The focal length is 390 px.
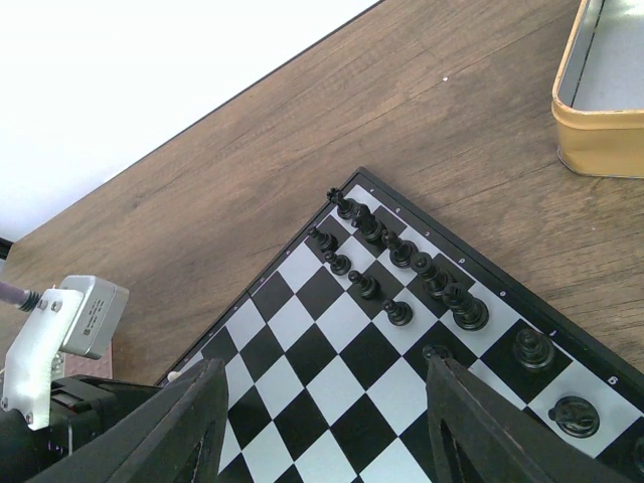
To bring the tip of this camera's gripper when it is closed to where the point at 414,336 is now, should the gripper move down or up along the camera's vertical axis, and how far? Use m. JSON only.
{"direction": "down", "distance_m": 0.024}

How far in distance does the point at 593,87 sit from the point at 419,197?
0.136m

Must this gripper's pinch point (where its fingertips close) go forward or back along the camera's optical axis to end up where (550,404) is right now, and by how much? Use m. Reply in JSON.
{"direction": "forward", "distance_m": 0.094}

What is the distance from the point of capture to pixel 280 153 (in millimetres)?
420

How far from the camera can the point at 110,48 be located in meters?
0.487

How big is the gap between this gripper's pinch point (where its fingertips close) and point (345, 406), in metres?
0.164

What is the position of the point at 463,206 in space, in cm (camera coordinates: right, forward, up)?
(10.2, 27.9, 2.5)

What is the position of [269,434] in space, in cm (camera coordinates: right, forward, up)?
(-3.4, 26.3, -13.0)

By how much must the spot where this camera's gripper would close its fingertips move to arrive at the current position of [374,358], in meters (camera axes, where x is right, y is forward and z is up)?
(0.033, 0.152, -0.039)

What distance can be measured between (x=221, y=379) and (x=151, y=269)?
1.309 ft

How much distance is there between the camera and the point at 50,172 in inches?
25.32

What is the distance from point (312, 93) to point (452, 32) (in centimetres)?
15.4

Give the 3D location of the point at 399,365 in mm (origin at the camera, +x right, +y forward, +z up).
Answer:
(48, 236, -75)

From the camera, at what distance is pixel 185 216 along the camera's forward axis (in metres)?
0.465

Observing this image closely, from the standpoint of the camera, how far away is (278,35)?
1.634ft

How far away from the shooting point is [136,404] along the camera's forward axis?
0.736ft

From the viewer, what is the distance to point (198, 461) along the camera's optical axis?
81 mm

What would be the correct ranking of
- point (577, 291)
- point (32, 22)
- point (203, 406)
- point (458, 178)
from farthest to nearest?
point (32, 22) → point (458, 178) → point (577, 291) → point (203, 406)

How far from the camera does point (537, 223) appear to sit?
24.6cm

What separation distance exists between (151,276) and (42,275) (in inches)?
11.52

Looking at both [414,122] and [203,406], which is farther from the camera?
[414,122]

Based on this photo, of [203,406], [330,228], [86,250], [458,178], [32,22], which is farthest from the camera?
[86,250]

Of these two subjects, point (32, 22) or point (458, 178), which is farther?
point (32, 22)

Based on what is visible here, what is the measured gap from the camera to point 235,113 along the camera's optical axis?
1.668ft

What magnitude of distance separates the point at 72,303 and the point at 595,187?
0.308m

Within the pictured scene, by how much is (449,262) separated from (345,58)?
287 mm

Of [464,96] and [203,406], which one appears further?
[464,96]
